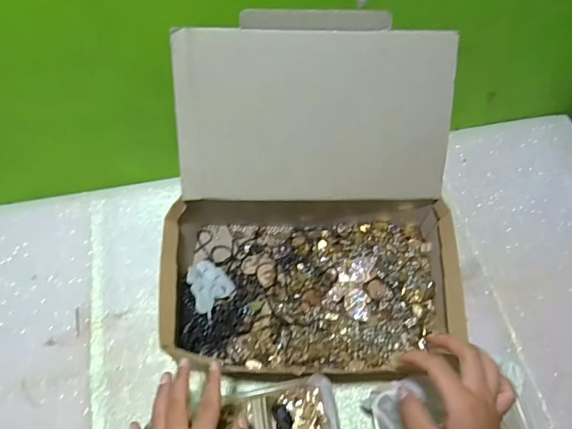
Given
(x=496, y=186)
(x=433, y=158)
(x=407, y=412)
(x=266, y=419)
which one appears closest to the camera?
(x=407, y=412)

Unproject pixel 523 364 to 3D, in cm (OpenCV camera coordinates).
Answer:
(30.4, 19.1, 56.3)

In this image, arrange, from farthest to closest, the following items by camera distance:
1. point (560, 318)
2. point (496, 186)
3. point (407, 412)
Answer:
point (496, 186), point (560, 318), point (407, 412)

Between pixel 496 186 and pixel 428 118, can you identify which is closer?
pixel 428 118

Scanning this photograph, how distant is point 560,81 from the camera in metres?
0.694

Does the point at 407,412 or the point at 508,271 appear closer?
the point at 407,412

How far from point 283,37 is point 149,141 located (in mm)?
259

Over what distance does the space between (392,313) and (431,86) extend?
273 millimetres

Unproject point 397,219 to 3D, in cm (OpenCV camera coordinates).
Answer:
(15.7, 0.7, 62.6)

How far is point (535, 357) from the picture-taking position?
0.564 m

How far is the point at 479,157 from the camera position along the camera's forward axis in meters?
0.701

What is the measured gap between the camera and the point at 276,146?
21.51 inches

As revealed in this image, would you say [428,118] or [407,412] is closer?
[407,412]

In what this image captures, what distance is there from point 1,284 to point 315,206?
0.435m

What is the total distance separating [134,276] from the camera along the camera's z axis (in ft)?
2.031

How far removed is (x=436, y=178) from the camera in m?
0.538

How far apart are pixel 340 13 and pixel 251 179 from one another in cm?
21.0

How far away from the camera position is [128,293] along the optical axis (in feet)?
1.994

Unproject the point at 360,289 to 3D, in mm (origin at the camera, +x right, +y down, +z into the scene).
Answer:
(95, 95, 568)

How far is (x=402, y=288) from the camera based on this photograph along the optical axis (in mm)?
573

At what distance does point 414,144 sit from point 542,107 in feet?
1.100

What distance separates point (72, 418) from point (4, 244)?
0.275 meters

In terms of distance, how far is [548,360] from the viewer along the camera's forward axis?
0.561 meters
